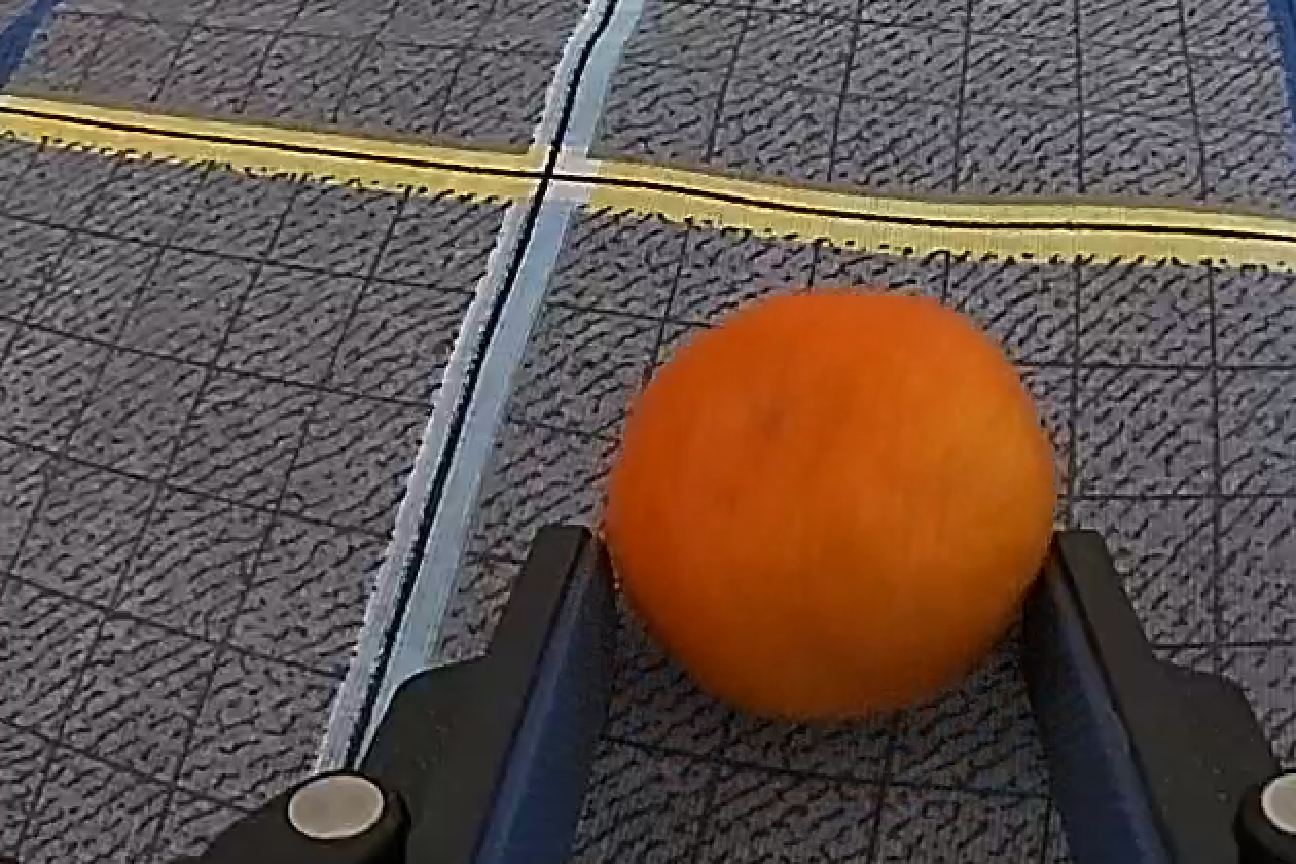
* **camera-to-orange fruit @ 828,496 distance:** 10.0 centimeters
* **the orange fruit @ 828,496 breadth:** 3.9 centimeters
